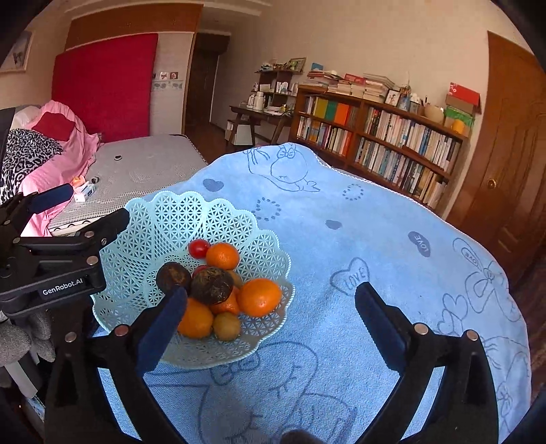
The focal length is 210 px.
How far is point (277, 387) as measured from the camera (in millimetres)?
147

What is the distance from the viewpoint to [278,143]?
228.2 cm

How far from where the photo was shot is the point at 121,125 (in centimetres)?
219.8

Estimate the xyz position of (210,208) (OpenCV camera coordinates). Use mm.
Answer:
(-81, -23, 273)

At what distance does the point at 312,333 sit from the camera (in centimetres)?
20.1

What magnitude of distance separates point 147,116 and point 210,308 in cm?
332.4

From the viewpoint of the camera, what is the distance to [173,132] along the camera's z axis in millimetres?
3034

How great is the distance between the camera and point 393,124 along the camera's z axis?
116.1cm

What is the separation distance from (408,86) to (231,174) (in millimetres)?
1442

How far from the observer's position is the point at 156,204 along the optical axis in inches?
9.33

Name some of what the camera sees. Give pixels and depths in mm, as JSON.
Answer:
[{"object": "basket", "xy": [163, 219], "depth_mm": 246}, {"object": "tabletop", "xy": [392, 239], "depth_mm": 364}]

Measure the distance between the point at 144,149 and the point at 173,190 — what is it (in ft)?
5.798

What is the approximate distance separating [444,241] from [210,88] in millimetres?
5921

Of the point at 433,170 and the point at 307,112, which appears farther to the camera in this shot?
the point at 307,112

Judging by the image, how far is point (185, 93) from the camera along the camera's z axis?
2802mm

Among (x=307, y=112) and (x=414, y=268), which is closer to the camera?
(x=414, y=268)

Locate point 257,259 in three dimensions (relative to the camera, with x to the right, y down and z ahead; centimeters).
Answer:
(-1.6, 4.2, 25.4)

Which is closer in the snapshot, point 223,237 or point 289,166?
point 223,237
